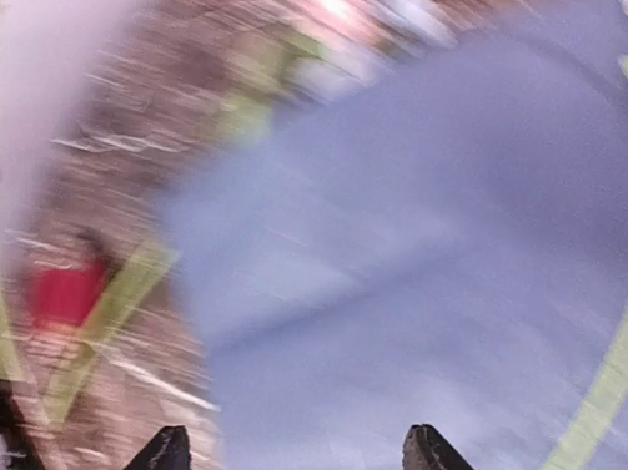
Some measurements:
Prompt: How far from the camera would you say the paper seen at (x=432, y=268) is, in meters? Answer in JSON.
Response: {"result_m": 0.275}

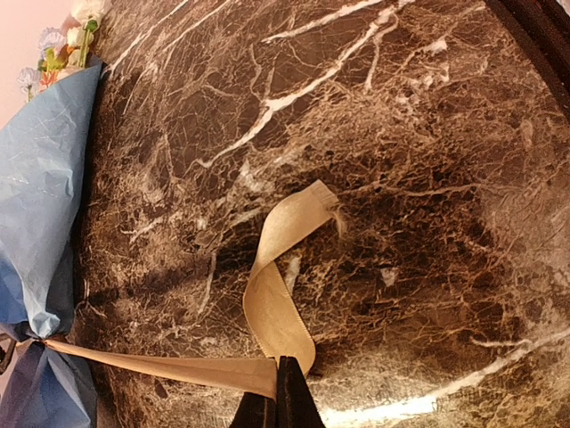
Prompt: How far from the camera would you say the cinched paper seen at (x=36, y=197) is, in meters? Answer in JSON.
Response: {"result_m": 0.226}

